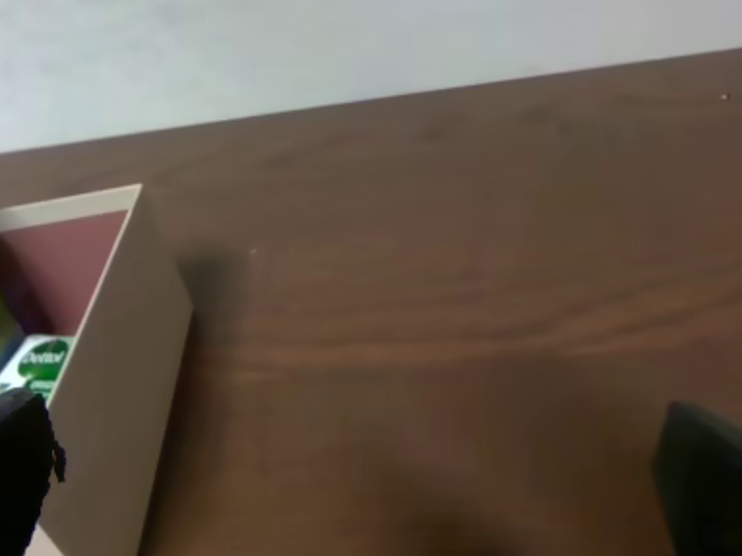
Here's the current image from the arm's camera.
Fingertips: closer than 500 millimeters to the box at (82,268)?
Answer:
Yes.
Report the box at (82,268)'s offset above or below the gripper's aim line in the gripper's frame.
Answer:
Down: 112 millimeters.
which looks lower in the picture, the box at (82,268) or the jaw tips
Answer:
The jaw tips.
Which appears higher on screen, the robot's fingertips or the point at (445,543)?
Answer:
The robot's fingertips.
